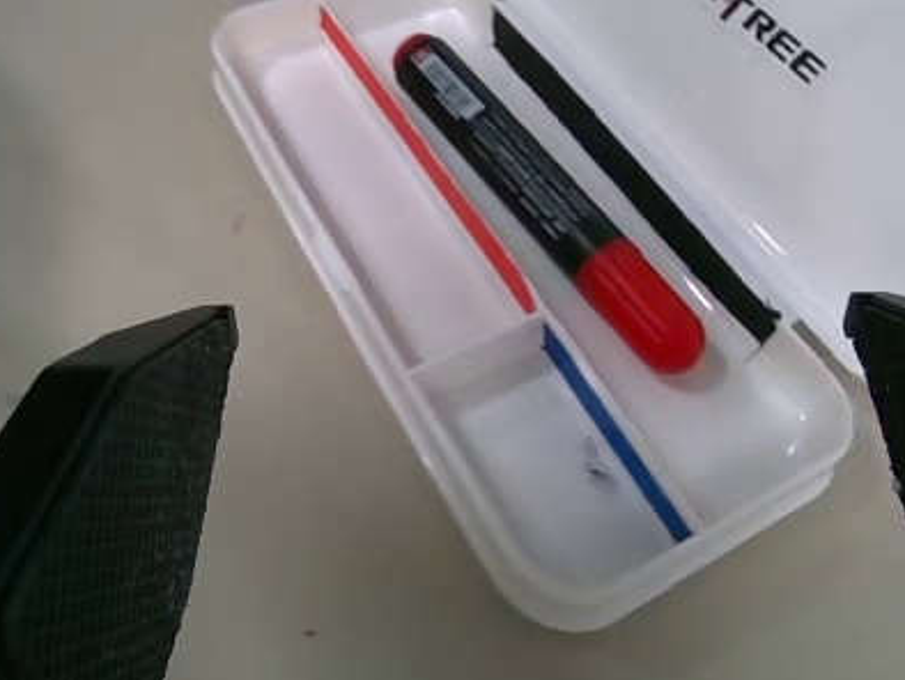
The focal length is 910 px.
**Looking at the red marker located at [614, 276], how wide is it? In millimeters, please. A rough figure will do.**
16 millimeters.

